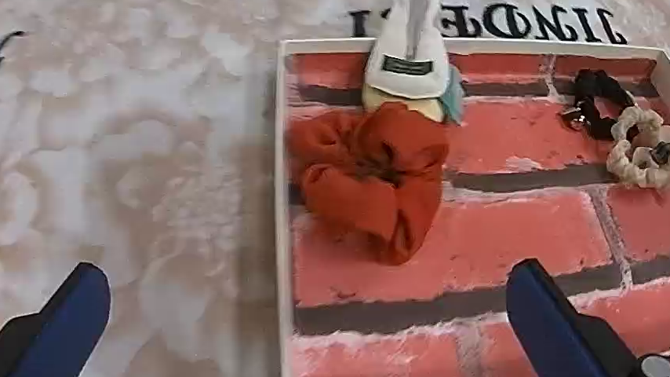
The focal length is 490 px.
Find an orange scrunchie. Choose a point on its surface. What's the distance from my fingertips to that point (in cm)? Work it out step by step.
Where the fingertips would meet: pixel (303, 258), depth ≈ 13.1 cm
Orange scrunchie: pixel (368, 171), depth ≈ 26.0 cm
Forward = object depth - fingertip depth = 26.0 - 13.1 = 12.9 cm
Right of the fingertips ≈ 3.4 cm
Down from the fingertips ≈ -1.3 cm
Total distance = sqrt(forward^2 + right^2 + down^2) = sqrt(12.9^2 + 3.4^2 + (-1.3)^2) = 13.4 cm
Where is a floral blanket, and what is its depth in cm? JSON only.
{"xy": [1, 104], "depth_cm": 34.2}
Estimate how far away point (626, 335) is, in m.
0.22
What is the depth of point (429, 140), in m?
0.25
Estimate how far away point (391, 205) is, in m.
0.24
